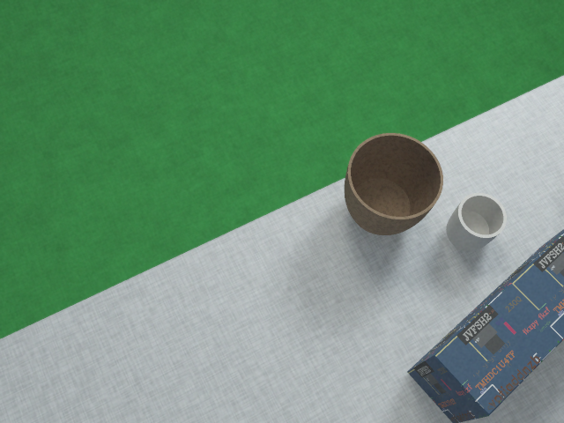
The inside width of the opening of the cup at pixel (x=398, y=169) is 7 cm.
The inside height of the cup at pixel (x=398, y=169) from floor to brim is 6 cm.
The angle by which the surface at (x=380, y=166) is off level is 74°.
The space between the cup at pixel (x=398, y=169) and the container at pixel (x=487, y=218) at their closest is 2 cm.
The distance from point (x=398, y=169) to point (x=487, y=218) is 8 cm.
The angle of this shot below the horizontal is 67°.
